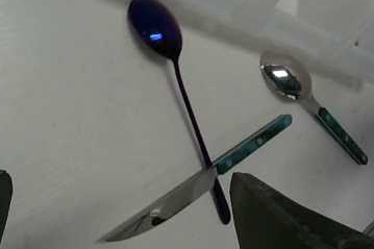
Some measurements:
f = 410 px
Prompt: Lateral shift needed to align the end effector with the knife at column 193, row 189? Roughly is fine.
Response: Right: 0.05 meters

Prompt: how much left or right till im lined up with the purple spoon at column 156, row 25
Roughly is fine.
Response: Right: 0.02 meters

